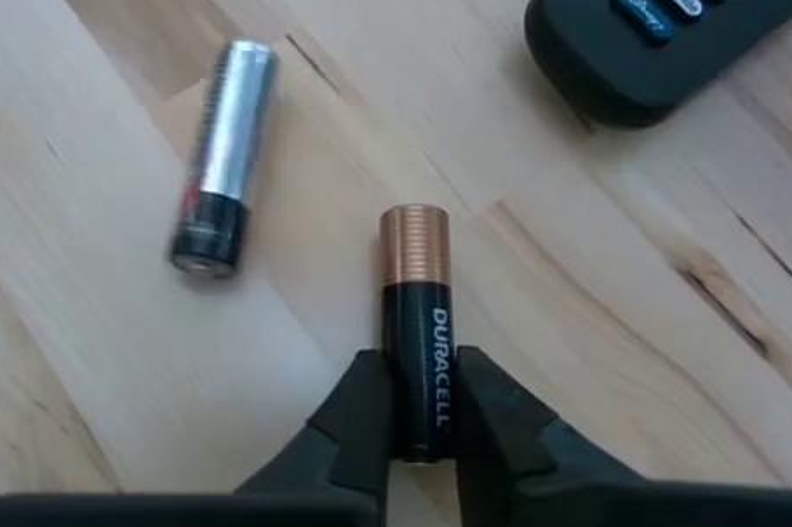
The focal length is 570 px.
Measured along its longest side, the silver battery located at [220, 153] is about 5 centimetres.
Measured along its longest side, the black-and-copper battery located at [418, 322] is about 5 centimetres.
Taking depth into account, the black-and-copper battery located at [418, 322] and the silver battery located at [220, 153] are 5 centimetres apart.
The distance between the lens and the silver battery located at [220, 153] is 11 centimetres.
